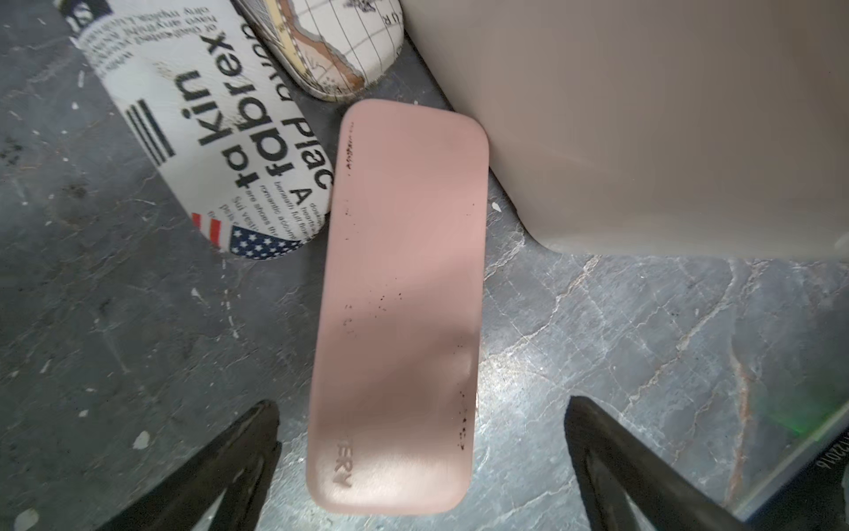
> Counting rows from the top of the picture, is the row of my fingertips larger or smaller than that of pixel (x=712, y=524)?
smaller
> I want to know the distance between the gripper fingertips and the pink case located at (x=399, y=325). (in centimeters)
3.8 centimeters
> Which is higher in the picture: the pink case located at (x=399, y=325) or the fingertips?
the pink case located at (x=399, y=325)
